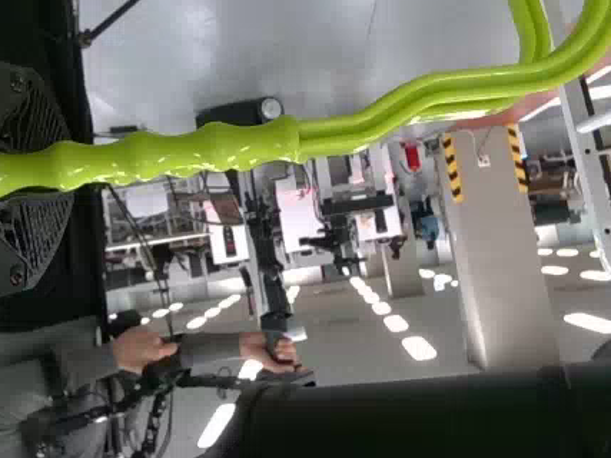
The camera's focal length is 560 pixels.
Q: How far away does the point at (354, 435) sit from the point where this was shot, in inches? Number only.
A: 10.1
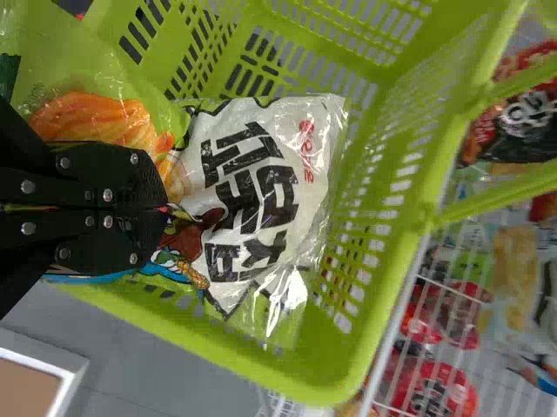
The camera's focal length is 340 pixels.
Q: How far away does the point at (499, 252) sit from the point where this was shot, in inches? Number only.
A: 17.3
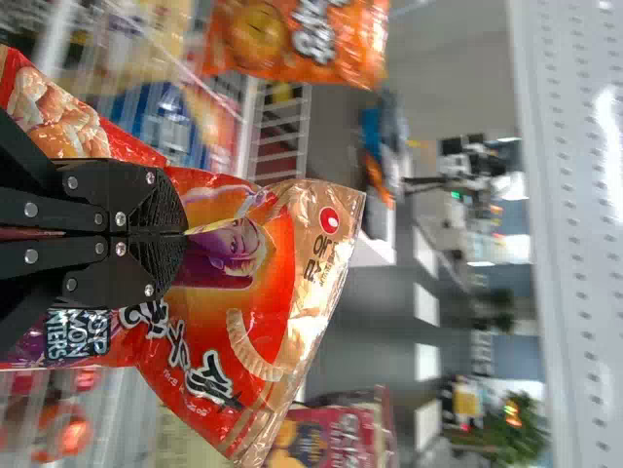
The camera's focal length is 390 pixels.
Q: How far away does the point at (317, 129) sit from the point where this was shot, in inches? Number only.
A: 47.6
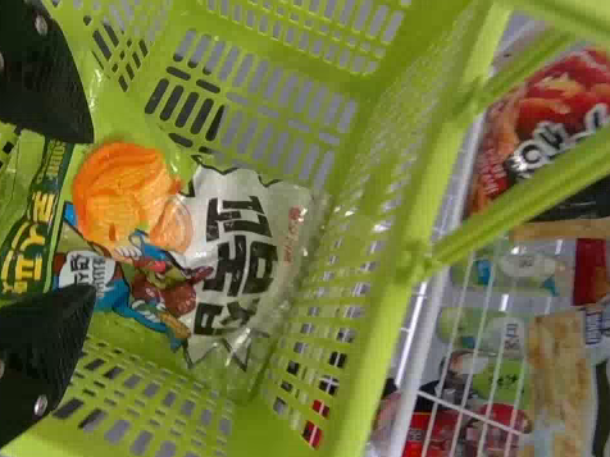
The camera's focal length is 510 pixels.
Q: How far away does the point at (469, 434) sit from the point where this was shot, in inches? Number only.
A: 19.4
